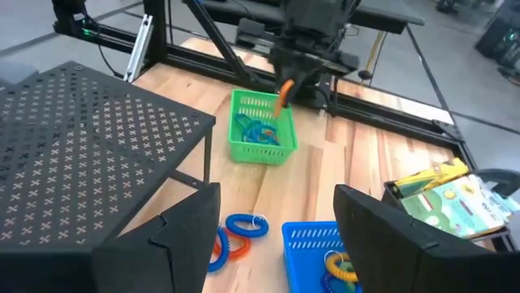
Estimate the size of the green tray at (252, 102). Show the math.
Real span ≈ 12.4 cm
Edge pixels: (229, 124), (294, 130)
Apparent span = √((294 − 229)² + (130 − 124)²) = 65 px
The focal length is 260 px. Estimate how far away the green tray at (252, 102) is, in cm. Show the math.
Distance = focal length × real span / apparent span = 260 × 12.4 / 65 = 49.6 cm
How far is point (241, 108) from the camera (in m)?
0.535
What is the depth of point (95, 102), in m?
0.297
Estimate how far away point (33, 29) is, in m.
2.308
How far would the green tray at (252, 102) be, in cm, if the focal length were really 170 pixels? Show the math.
Distance = focal length × real span / apparent span = 170 × 12.4 / 65 = 32.4 cm
